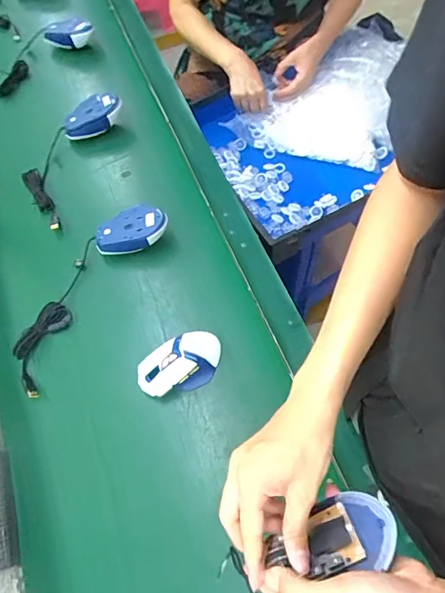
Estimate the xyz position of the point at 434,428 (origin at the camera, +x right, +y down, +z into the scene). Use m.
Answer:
(0.151, 0.094, 0.311)

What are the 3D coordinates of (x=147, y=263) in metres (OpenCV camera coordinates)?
(-0.120, -0.053, 0.694)

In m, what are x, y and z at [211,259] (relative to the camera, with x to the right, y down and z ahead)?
(-0.018, -0.060, 0.703)

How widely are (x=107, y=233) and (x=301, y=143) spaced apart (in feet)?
1.82

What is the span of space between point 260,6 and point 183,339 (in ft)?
2.76

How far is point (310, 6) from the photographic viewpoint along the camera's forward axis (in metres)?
1.07

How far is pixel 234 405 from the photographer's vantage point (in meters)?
0.59

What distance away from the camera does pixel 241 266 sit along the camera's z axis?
0.69 metres

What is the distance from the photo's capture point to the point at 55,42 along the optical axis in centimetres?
90.8

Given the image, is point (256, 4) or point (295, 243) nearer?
point (295, 243)

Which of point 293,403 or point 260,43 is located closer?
point 293,403

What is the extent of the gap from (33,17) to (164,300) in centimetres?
82.9

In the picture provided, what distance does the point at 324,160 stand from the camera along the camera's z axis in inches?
39.37

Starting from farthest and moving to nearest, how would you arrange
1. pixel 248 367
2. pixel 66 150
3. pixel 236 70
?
1. pixel 236 70
2. pixel 66 150
3. pixel 248 367

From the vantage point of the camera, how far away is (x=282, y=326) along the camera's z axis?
25.29 inches

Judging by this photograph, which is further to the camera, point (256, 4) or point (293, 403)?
point (256, 4)

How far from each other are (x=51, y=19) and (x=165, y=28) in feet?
4.14

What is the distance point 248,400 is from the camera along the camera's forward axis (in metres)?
0.59

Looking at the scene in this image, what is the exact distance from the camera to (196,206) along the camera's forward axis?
2.448 feet

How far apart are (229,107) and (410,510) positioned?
919 millimetres

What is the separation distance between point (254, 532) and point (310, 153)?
85.6 cm

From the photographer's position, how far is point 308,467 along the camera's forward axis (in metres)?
0.35

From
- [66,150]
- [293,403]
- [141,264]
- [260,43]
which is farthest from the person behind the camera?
[260,43]
